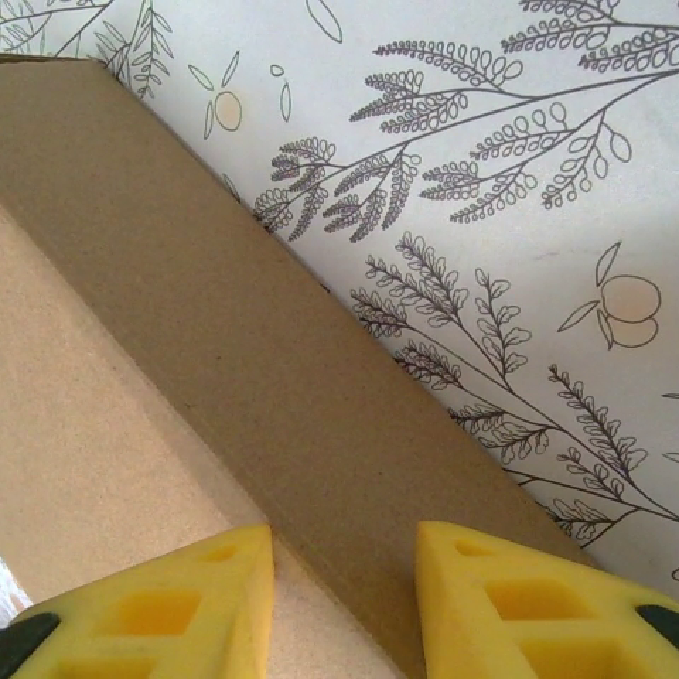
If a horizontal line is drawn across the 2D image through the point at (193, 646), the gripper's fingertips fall above it.
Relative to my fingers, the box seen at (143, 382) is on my left.
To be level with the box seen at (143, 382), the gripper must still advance 1.6 cm.
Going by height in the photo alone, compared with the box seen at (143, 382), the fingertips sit lower.
